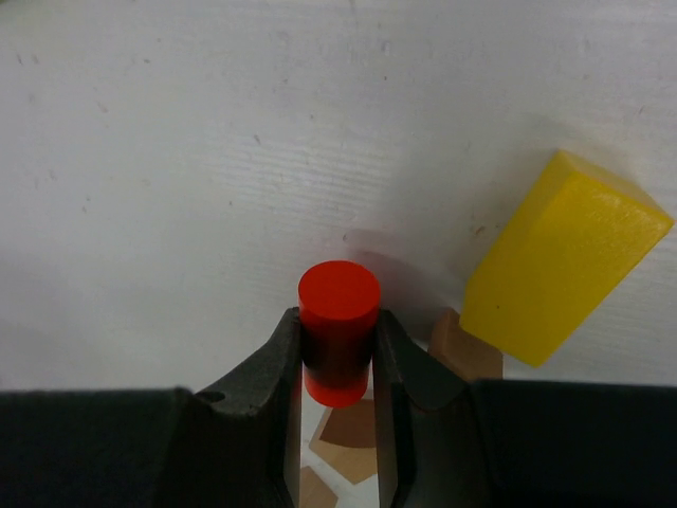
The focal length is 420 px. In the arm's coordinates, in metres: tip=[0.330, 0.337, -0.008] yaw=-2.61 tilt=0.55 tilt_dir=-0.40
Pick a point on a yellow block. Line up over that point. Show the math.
Yellow block: pixel (561, 259)
Going straight down, the gripper lands at: (343, 310)
Offset right in the picture ≈ 0.061 m
Offset up in the picture ≈ 0.039 m
Picture right, in the arm's axes = (cos(yaw), sin(yaw)) = (cos(-2.61), sin(-2.61)) = (-0.862, -0.507)
Picture up, in the arm's axes = (-sin(yaw), cos(yaw)) = (0.507, -0.862)
Move = offset right · picture right + offset up · picture up = 0.061 · (-0.862, -0.507) + 0.039 · (0.507, -0.862) = (-0.033, -0.065) m
Target = tip + move = (0.330, 0.337) + (-0.033, -0.065) = (0.297, 0.272) m
Distance to move = √((-0.033)² + (-0.065)²) = 0.073 m
Lined up before the move (within 0.02 m)? 0.073 ≥ 0.02, so no
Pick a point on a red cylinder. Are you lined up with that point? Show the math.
Red cylinder: pixel (339, 294)
Going straight down, the gripper lands at: (343, 310)
Offset right in the picture ≈ 0.006 m
Offset up in the picture ≈ 0.020 m
Picture right, in the arm's axes = (cos(yaw), sin(yaw)) = (cos(-2.61), sin(-2.61)) = (-0.862, -0.507)
Picture up, in the arm's axes = (-sin(yaw), cos(yaw)) = (0.507, -0.862)
Move = offset right · picture right + offset up · picture up = 0.006 · (-0.862, -0.507) + 0.020 · (0.507, -0.862) = (0.005, -0.020) m
Target = tip + move = (0.330, 0.337) + (0.005, -0.020) = (0.335, 0.317) m
Distance to move = √(0.005² + (-0.020)²) = 0.021 m
Lined up (within 0.02 m)? 0.021 ≥ 0.02, so no
